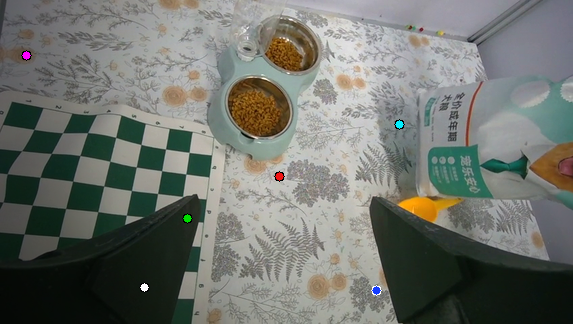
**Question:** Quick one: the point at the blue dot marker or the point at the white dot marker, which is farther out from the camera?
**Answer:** the point at the blue dot marker

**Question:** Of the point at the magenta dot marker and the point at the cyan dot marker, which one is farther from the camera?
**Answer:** the point at the cyan dot marker

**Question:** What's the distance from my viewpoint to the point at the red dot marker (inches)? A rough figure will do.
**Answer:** 21 in

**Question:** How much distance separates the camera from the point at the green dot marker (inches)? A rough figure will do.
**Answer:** 5 in

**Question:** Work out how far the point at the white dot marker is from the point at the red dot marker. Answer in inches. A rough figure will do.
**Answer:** 17 in

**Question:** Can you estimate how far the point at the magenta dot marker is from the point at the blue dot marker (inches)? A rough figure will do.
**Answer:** 27 in

